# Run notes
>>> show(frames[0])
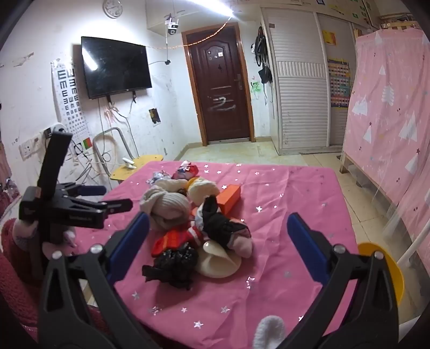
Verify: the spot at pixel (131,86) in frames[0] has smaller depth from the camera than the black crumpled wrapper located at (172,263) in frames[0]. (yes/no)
no
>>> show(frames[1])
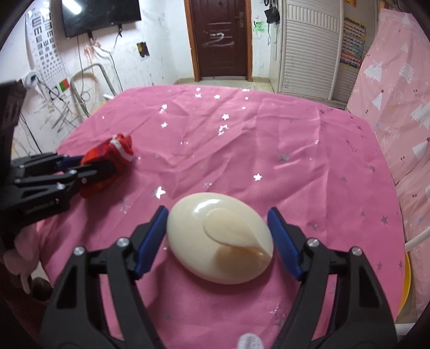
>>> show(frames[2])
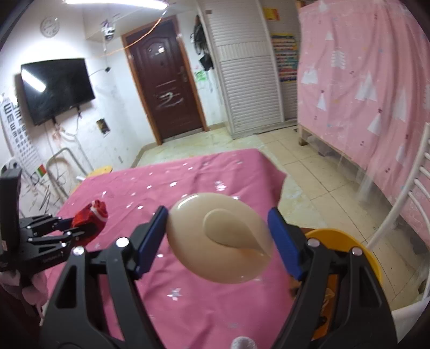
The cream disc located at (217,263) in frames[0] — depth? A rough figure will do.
approx. 0.2 m
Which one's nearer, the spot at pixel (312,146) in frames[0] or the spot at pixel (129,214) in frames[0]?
the spot at pixel (129,214) in frames[0]
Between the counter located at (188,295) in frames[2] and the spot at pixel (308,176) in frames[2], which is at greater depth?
the spot at pixel (308,176) in frames[2]
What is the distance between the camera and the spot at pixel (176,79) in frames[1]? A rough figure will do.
approx. 2.3 m
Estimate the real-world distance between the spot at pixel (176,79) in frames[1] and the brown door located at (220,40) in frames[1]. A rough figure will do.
approx. 0.9 m
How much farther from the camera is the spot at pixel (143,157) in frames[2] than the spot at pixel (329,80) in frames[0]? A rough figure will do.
0.9 m
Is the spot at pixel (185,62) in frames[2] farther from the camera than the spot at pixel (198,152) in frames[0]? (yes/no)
no
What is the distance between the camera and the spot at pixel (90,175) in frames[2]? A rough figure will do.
approx. 1.0 m
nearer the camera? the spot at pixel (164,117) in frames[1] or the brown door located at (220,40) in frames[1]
the spot at pixel (164,117) in frames[1]
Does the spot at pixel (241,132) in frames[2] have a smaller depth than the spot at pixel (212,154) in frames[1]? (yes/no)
no
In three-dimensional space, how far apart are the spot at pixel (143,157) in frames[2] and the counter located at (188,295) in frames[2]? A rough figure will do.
approx. 2.6 m
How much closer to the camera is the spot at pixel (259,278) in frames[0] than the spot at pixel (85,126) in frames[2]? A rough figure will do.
1.1 m
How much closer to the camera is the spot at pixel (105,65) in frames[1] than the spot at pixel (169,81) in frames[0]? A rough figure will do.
1.3 m
